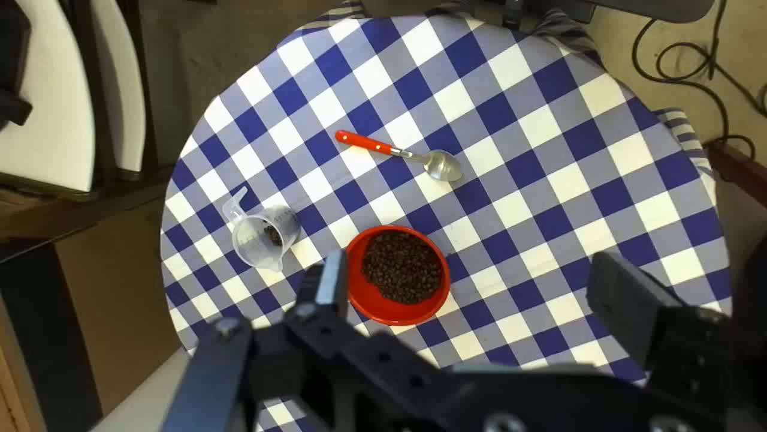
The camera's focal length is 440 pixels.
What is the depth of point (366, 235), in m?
0.638
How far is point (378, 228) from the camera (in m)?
0.625
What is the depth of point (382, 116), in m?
0.634
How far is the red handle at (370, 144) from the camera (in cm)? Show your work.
Actual span ≈ 8.5 cm
Edge pixels: (336, 134), (390, 150)
Span in pixels = √((390 − 336)² + (150 − 134)²) = 56 px
Distance from the camera = focal length × actual span ÷ span in pixels = 440 × 8.5 ÷ 56 = 66.8 cm
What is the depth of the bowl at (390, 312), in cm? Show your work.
Actual span ≈ 15.2 cm
Edge pixels: (395, 225), (401, 325)
Span in pixels = √((401 − 395)² + (325 − 225)²) = 100 px
Distance from the camera = focal length × actual span ÷ span in pixels = 440 × 15.2 ÷ 100 = 66.9 cm
